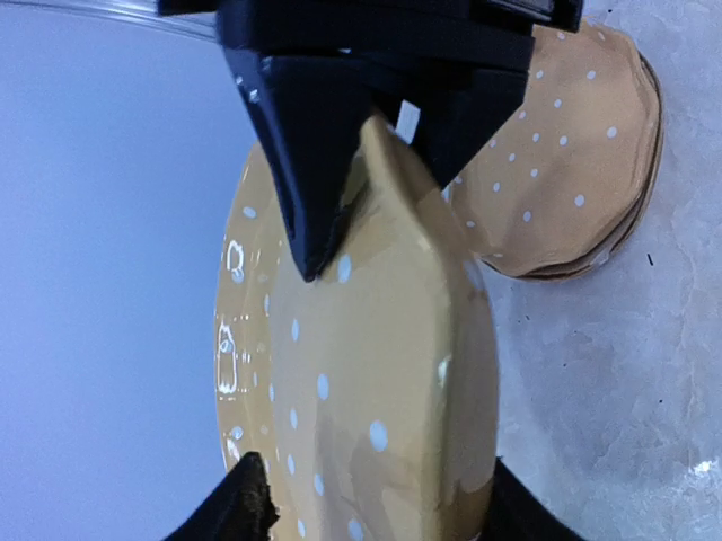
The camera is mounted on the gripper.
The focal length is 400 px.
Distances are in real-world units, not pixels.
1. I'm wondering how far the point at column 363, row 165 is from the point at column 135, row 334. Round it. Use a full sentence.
In the real scene, the point at column 135, row 334 and the point at column 363, row 165 are separated by 51 centimetres, point to point.
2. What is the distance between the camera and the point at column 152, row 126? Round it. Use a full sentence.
From the viewpoint of this photo, the point at column 152, row 126 is 49 centimetres away.
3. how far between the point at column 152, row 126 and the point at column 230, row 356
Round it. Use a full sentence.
In the real scene, the point at column 152, row 126 and the point at column 230, row 356 are separated by 44 centimetres, point to point.
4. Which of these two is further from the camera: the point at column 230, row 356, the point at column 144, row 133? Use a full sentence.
In this photo, of the point at column 230, row 356 and the point at column 144, row 133, the more distant one is the point at column 144, row 133.
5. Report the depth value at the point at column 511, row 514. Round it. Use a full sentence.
The z-distance from the camera to the point at column 511, row 514 is 6 centimetres.
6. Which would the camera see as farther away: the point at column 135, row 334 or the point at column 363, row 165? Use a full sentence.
When the point at column 135, row 334 and the point at column 363, row 165 are compared by camera distance, the farther is the point at column 135, row 334.
